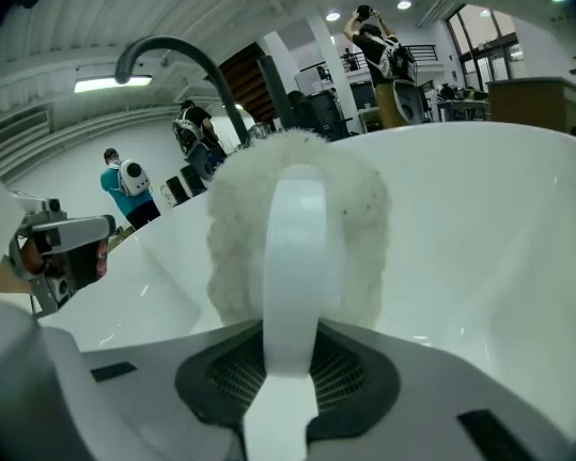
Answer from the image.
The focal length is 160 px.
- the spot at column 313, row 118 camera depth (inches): 59.2
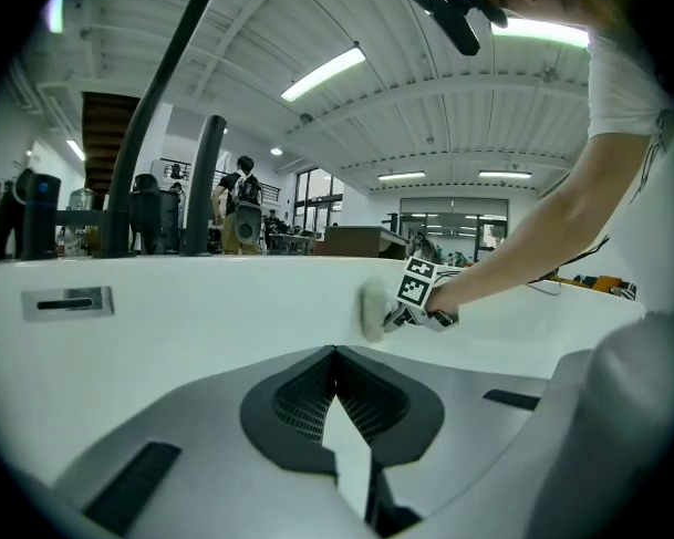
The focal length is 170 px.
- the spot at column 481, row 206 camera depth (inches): 154.8
